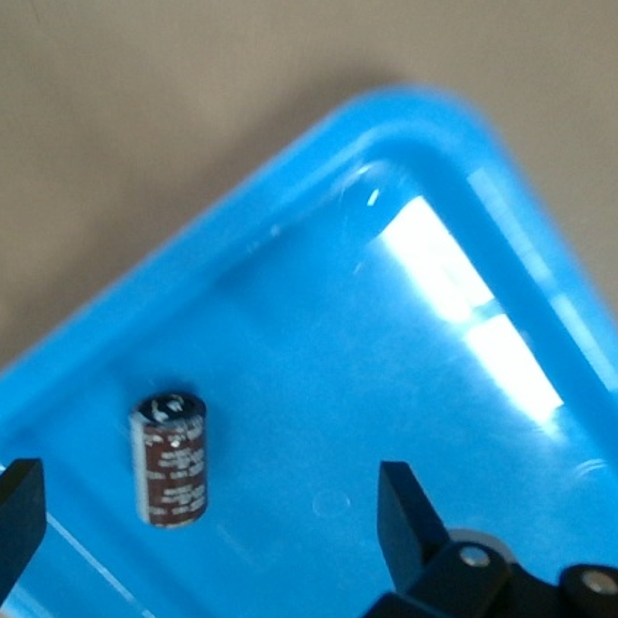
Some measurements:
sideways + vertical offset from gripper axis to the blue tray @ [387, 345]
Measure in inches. right 2.6, up 1.2
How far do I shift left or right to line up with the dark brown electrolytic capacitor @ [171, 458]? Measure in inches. left 0.7
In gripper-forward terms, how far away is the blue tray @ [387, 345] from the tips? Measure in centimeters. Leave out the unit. 6.2
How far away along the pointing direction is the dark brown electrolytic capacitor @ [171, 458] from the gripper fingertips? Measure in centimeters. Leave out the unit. 4.8
